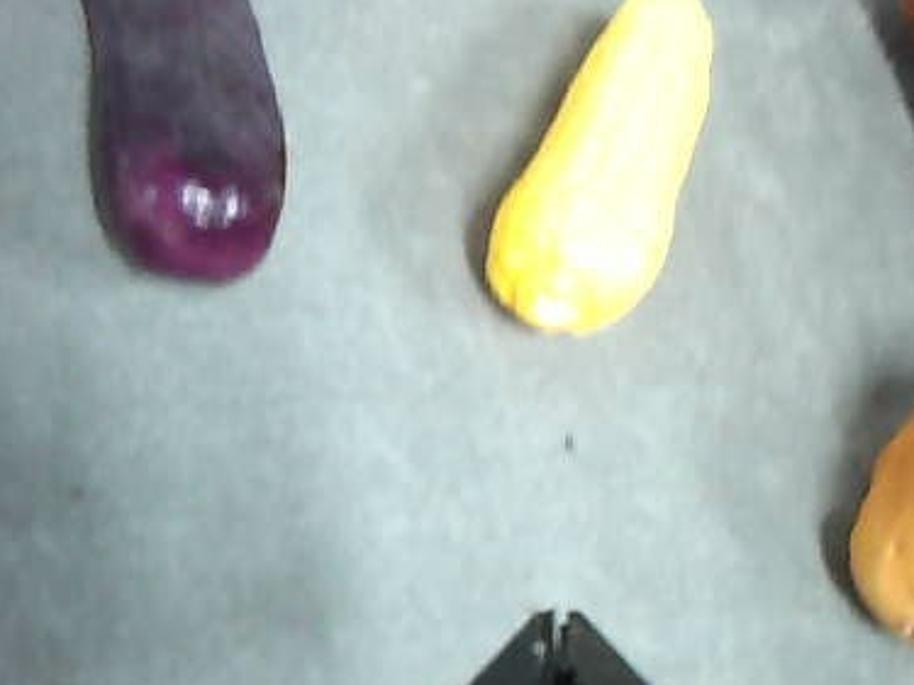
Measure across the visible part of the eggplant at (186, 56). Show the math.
Physical size ≈ 3.7 cm
Edge pixels: (91, 66), (263, 48)
Apparent size = √((263 - 91)² + (66 - 48)²) = 173 px
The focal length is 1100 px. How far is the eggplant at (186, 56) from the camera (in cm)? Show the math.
Distance from the camera = focal length × physical size / apparent size = 1100 × 3.7 / 173 = 23.5 cm
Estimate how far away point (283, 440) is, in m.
0.254
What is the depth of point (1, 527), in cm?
21.9
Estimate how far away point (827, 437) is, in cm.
33.3
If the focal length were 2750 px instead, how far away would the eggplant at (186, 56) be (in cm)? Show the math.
Distance from the camera = focal length × physical size / apparent size = 2750 × 3.7 / 173 = 58.8 cm
